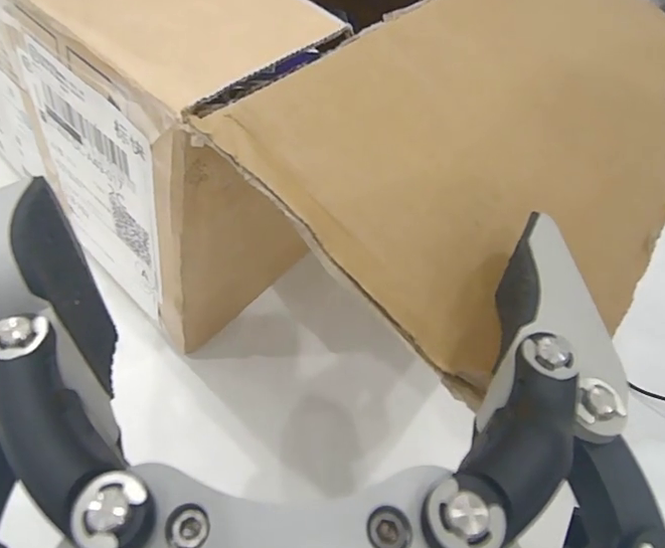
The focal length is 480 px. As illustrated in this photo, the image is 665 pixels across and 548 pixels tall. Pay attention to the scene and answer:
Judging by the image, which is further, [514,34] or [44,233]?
[514,34]

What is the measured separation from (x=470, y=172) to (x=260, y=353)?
0.166 metres

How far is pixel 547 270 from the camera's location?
102mm

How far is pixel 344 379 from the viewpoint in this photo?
0.275 m

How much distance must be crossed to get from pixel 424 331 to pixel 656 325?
1340mm

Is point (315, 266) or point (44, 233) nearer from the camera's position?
point (44, 233)

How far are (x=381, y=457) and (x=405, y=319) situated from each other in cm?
16.6

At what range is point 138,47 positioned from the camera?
0.136 metres

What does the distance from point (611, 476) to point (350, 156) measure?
0.090m

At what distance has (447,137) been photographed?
148mm

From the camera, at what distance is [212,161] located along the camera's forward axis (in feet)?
0.492

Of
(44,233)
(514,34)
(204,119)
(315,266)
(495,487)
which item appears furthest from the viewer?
(315,266)

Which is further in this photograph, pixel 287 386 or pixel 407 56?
pixel 287 386

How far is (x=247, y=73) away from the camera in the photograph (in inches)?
5.41

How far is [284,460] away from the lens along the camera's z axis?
24.7 centimetres

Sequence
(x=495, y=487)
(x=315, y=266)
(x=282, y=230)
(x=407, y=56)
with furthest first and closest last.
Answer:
(x=315, y=266) → (x=282, y=230) → (x=407, y=56) → (x=495, y=487)

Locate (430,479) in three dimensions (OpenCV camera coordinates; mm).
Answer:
(13, 27, 69)

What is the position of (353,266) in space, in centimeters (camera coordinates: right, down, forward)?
(0.5, -0.2, 11.9)

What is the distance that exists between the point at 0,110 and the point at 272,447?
0.223 m

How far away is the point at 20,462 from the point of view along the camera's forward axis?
6.8 centimetres

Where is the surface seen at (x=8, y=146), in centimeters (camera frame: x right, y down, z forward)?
(-19.0, -7.3, 25.4)

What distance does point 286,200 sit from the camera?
124 mm
